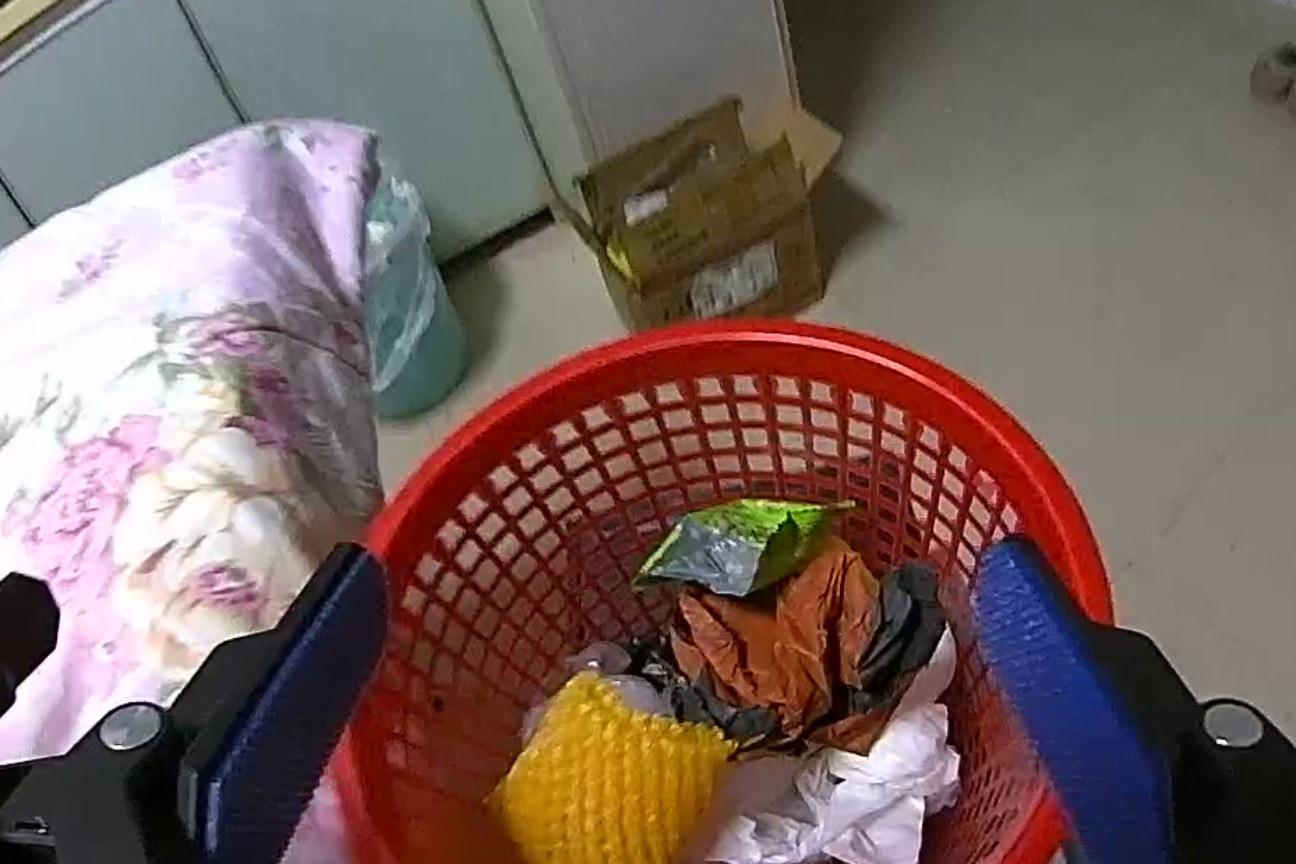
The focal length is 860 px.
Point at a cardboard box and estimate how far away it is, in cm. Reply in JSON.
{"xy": [702, 228], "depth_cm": 102.4}
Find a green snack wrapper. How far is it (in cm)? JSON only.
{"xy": [733, 549], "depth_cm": 26.1}
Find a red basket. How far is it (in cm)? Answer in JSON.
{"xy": [508, 549], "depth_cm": 27.8}
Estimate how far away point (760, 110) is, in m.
1.15
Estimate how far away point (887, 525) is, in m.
0.28
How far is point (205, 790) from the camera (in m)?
0.06
